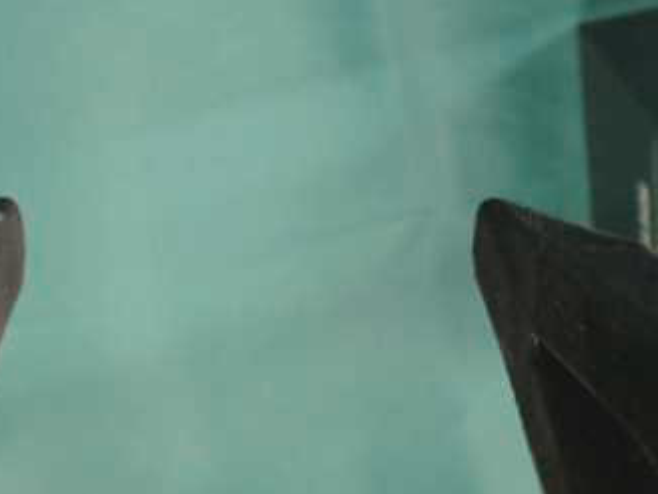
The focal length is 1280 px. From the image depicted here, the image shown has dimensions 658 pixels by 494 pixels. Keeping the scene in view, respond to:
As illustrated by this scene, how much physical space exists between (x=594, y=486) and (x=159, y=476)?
36.3 cm

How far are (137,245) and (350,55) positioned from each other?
3.79 inches

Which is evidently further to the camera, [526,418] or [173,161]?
[173,161]

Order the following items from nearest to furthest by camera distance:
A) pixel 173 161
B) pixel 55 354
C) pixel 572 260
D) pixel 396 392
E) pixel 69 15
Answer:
pixel 572 260, pixel 69 15, pixel 173 161, pixel 55 354, pixel 396 392

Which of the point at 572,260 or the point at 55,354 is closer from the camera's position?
the point at 572,260

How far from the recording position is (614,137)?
39.8cm

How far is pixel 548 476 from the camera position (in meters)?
0.143

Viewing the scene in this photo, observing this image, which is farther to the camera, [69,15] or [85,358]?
[85,358]

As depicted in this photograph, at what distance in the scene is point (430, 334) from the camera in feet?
1.527

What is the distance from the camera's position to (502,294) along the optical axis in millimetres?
156

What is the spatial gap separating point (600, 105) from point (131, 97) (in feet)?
0.483

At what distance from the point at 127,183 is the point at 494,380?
0.159 meters

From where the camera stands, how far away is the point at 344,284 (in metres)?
0.448

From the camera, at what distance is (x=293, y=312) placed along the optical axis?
17.76 inches

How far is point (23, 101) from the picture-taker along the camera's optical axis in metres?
0.394

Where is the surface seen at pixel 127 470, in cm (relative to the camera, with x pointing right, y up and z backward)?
(-7.5, -8.4, -47.7)

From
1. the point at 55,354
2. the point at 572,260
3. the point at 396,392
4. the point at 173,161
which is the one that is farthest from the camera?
the point at 396,392

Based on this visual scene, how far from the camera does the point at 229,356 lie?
17.99 inches

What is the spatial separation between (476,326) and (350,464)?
0.244ft

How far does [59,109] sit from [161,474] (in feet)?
0.509

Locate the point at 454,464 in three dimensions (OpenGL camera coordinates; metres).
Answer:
(0.048, -0.083, -0.499)

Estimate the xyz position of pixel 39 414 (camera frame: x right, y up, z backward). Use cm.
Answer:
(-10.4, -6.1, -45.8)

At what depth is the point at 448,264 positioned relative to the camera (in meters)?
0.451
